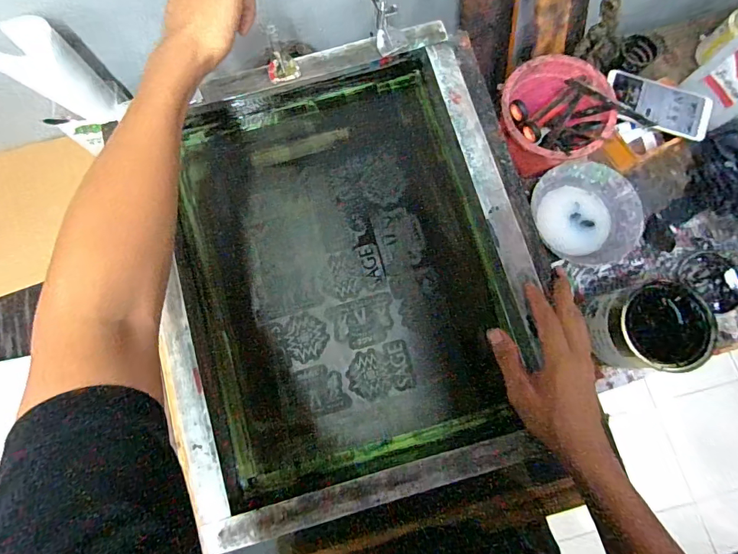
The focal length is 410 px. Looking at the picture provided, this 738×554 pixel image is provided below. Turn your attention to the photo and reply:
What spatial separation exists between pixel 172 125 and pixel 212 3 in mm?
114

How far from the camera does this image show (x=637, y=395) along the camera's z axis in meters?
1.375

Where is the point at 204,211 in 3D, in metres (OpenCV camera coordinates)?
(-0.207, -0.082, 0.502)

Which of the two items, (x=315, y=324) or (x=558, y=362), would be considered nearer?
(x=558, y=362)

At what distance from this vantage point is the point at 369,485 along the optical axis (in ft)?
1.378

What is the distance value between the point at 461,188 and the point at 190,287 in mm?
354

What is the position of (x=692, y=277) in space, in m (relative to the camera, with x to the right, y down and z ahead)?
(0.496, -0.001, 0.645)

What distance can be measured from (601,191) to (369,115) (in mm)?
379

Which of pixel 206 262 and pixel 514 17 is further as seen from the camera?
pixel 514 17

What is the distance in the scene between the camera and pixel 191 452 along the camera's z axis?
1.374ft

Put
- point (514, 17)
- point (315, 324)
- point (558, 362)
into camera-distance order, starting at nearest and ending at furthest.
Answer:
1. point (558, 362)
2. point (315, 324)
3. point (514, 17)

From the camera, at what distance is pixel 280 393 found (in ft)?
1.546

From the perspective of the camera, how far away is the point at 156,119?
299mm

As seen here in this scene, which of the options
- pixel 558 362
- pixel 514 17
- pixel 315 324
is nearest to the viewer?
pixel 558 362

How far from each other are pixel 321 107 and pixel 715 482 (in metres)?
1.558

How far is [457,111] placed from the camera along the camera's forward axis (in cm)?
48.0

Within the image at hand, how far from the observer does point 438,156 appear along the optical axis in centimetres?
51.8

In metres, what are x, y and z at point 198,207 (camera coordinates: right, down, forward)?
(-0.215, -0.088, 0.502)

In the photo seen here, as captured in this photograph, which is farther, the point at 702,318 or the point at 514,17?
the point at 514,17

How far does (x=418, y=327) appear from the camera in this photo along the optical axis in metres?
0.486

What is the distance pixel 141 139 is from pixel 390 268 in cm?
29.7

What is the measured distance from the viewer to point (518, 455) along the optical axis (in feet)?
1.408

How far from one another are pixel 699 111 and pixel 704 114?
0.037ft
